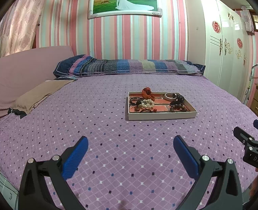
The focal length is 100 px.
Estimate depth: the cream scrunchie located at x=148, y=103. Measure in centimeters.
approx. 52.6 centimeters
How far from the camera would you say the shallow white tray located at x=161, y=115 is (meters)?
approx. 0.420 meters
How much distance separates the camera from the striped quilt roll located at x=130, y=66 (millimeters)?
approx. 1218 millimeters
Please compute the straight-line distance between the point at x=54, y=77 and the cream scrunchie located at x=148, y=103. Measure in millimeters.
approx. 1369 millimeters
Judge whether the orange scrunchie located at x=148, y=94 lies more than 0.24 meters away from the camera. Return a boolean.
true
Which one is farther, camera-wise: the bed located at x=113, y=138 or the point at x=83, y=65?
the point at x=83, y=65
